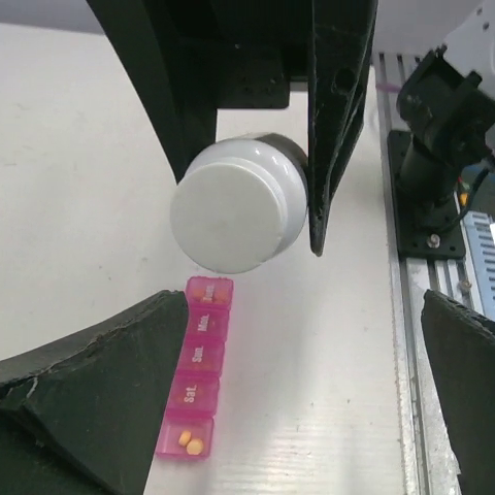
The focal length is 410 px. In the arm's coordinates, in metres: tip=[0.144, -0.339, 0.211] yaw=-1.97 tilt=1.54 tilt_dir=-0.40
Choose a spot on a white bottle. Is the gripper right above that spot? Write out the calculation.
White bottle: at (240, 200)
Going straight down, the gripper lands at: (284, 433)
Gap right in the picture: about -0.024 m
Gap up in the picture: about 0.017 m
Picture right, in the arm's axes = (cos(yaw), sin(yaw)) = (cos(-1.97), sin(-1.97)) = (-0.389, -0.921)
Picture up, in the arm's axes = (-sin(yaw), cos(yaw)) = (0.921, -0.389)
Move = gap right * picture right + gap up * picture up = -0.024 * (-0.389, -0.921) + 0.017 * (0.921, -0.389) = (0.025, 0.015) m
Goal = tip + move = (0.144, -0.339) + (0.025, 0.015) = (0.169, -0.324) m
Distance to move = sqrt(0.025^2 + 0.015^2) = 0.029 m
Lined up (within 0.02 m)? 0.029 >= 0.02, so no
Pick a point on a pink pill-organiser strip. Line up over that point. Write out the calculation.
Pink pill-organiser strip: at (192, 402)
Going straight down, the gripper lands at: (284, 433)
Gap right in the picture: about -0.067 m
Gap up in the picture: about 0.012 m
Picture right, in the arm's axes = (cos(yaw), sin(yaw)) = (cos(-1.97), sin(-1.97)) = (-0.389, -0.921)
Picture up, in the arm's axes = (-sin(yaw), cos(yaw)) = (0.921, -0.389)
Move = gap right * picture right + gap up * picture up = -0.067 * (-0.389, -0.921) + 0.012 * (0.921, -0.389) = (0.037, 0.057) m
Goal = tip + move = (0.144, -0.339) + (0.037, 0.057) = (0.181, -0.282) m
Distance to move = sqrt(0.037^2 + 0.057^2) = 0.068 m
Lined up before moving (within 0.02 m)? 0.068 >= 0.02, so no
